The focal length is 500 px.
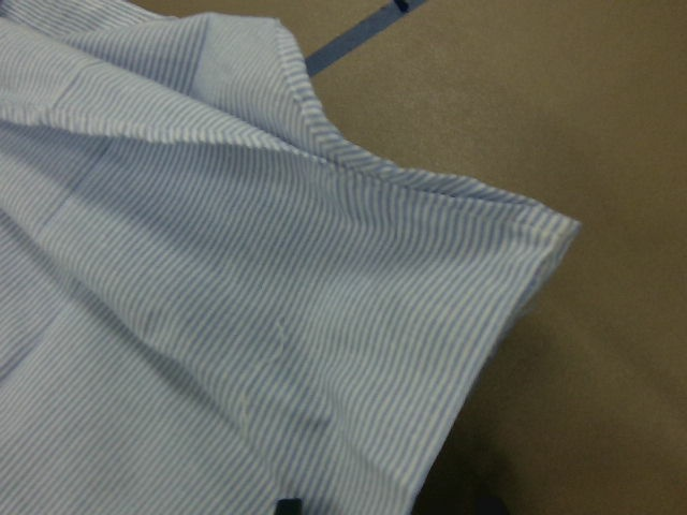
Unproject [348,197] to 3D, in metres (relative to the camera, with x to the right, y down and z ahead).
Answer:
(0.001, -0.019, 0.160)

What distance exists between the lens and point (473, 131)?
0.595 ft

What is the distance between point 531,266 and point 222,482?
11.4 cm

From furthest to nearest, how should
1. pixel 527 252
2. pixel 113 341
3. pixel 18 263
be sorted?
pixel 18 263
pixel 113 341
pixel 527 252

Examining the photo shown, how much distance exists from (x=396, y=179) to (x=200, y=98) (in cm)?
8.6

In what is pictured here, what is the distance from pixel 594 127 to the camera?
0.172m

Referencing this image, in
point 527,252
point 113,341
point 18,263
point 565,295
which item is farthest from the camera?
point 18,263

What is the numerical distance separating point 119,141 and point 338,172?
9.8 cm

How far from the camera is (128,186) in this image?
0.191 m

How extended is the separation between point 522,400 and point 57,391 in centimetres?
15.9

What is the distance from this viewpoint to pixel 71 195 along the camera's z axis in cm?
18.9

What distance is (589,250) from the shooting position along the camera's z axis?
0.160 metres

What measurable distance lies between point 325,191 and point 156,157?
0.243 feet

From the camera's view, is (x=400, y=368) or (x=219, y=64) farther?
(x=219, y=64)

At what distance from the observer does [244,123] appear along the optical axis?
0.162m

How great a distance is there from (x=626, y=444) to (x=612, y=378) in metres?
0.019

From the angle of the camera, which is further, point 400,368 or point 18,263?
point 18,263

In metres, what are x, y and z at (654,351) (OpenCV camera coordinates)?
(0.092, 0.028, 0.148)

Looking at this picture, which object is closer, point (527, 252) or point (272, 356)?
point (527, 252)

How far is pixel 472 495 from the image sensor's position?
0.485 ft

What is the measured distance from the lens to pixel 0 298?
0.644 ft

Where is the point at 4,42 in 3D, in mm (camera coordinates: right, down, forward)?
(-128, -81, 186)

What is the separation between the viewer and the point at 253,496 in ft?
0.497
